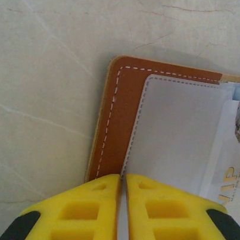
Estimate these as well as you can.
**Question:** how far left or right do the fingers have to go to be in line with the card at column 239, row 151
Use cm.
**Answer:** right by 6.7

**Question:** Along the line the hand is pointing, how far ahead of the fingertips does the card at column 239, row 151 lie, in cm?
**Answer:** 3.6

